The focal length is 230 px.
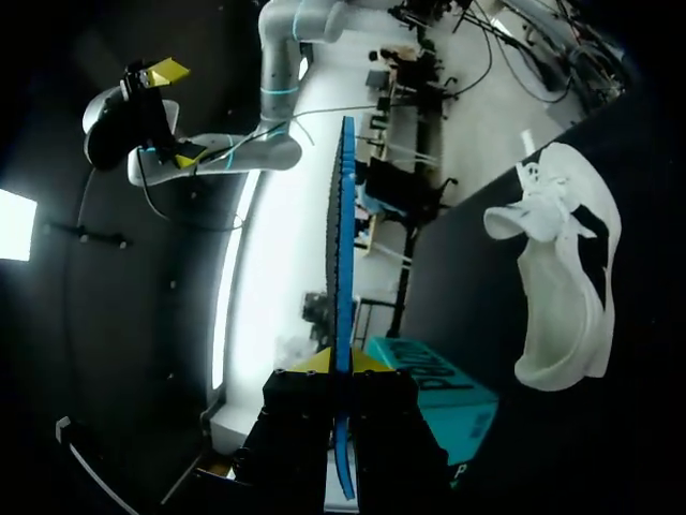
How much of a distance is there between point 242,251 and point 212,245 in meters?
0.484

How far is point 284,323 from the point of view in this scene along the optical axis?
310.1cm

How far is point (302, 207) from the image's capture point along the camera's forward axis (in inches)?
126.59

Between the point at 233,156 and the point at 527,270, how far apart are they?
58.0cm

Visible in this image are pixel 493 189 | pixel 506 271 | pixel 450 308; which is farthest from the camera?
pixel 450 308

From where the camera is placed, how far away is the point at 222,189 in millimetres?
2866

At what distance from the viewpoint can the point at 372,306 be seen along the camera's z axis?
3.166 meters

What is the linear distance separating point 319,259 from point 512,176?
2.925 m

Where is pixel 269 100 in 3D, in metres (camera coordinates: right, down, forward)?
(-0.187, -0.412, 0.442)

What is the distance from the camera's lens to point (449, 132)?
7.589ft

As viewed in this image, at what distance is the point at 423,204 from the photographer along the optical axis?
6.855 feet

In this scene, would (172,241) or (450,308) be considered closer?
(450,308)

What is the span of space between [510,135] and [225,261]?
3.268 meters

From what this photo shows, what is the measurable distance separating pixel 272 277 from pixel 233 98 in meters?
3.103

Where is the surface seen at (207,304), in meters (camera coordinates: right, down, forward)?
(-1.986, 0.596, 2.848)

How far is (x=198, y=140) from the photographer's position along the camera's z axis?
14.60 inches

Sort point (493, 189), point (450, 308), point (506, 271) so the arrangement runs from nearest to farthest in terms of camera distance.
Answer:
point (506, 271) → point (493, 189) → point (450, 308)

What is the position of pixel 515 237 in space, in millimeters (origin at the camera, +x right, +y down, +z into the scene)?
(293, -44, 304)

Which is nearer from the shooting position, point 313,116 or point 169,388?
point 169,388

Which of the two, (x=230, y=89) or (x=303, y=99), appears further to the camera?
(x=303, y=99)

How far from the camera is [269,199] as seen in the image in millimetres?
3228

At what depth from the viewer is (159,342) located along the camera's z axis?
2.247 meters

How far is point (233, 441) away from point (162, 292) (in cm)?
244.2
